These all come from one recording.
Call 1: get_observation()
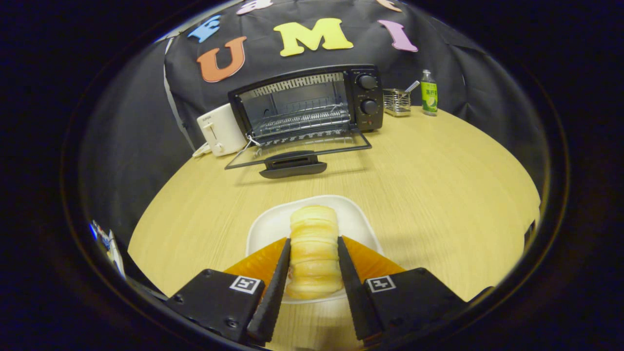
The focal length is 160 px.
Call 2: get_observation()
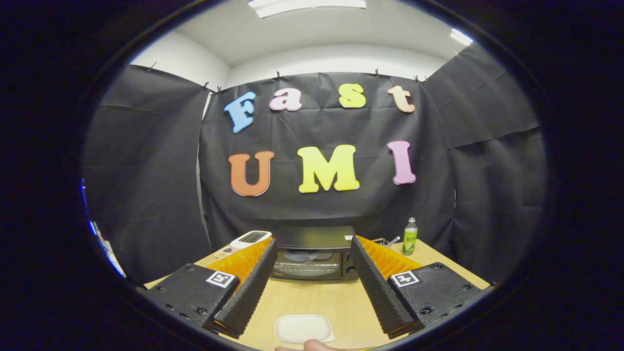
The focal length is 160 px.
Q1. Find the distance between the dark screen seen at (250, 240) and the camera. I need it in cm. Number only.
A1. 56.8

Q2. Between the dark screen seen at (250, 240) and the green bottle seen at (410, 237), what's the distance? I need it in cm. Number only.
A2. 66.8

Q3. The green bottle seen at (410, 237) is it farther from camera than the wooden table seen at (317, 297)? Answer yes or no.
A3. Yes.

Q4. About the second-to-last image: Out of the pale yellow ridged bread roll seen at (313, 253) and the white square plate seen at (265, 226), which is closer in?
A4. pale yellow ridged bread roll

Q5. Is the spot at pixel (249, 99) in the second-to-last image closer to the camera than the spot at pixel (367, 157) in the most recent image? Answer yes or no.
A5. Yes.

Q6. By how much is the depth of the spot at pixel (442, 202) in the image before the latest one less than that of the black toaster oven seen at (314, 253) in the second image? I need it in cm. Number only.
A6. 27.7

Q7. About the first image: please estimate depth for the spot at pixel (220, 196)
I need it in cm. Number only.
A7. 25.2

